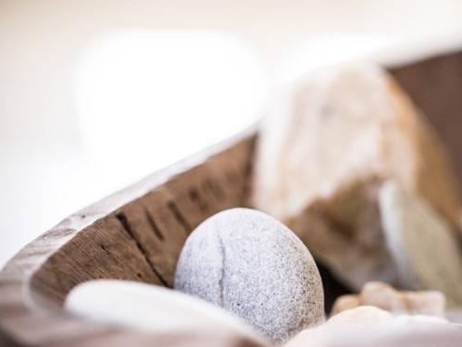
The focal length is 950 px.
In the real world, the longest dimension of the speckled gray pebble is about 2.0 inches.
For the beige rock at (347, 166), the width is 3.7 inches.
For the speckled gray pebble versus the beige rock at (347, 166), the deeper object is the beige rock.
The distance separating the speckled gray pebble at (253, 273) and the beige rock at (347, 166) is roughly 6.3 inches.
